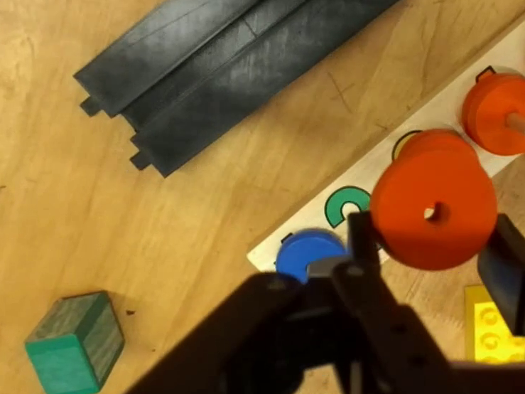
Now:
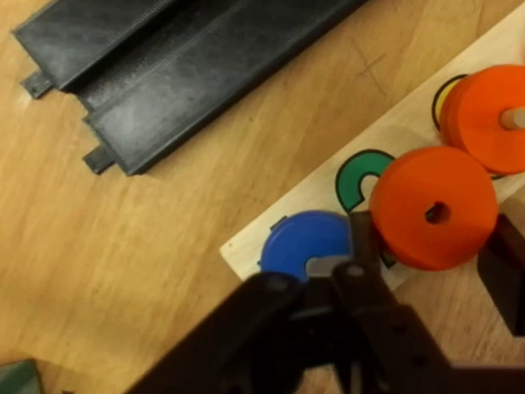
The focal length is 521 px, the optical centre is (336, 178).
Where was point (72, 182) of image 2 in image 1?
[123, 175]
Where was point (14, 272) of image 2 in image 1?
[87, 235]
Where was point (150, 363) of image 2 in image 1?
[186, 294]
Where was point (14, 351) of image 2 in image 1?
[91, 286]
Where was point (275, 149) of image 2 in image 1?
[270, 153]
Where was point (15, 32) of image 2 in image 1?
[75, 73]
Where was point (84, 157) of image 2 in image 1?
[130, 158]
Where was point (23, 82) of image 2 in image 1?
[81, 104]
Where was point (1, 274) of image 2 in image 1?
[77, 236]
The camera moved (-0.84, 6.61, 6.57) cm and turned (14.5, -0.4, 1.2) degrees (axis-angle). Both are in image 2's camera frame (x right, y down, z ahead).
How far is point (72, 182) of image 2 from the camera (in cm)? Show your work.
In image 1: (123, 175)
Lens distortion: small
Corrected for the turn = (123, 175) rotated by (-14.5, 0.4, -1.2) degrees = (122, 314)
Shift in y = 314 - 182 = 132 px
Pixels from centre = 314 - 178 = 136 px
Depth = (focal length * move down - pixels from centre * move ahead) / shift = (521 * 6.61 - 136 * 6.57) / 132 = (3443.81 - 893.52) / 132 = 2550.29 / 132 = 19.3 cm
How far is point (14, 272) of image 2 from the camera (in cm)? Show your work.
In image 1: (87, 235)
Lens distortion: small
Corrected for the turn = (87, 235) rotated by (-14.5, 0.4, -1.2) degrees = (78, 381)
Shift in y = 381 - 272 = 109 px
Pixels from centre = 381 - 178 = 203 px
Depth = (focal length * move down - pixels from centre * move ahead) / shift = (521 * 6.61 - 203 * 6.57) / 109 = (3443.81 - 1333.71) / 109 = 2110.1 / 109 = 19.4 cm
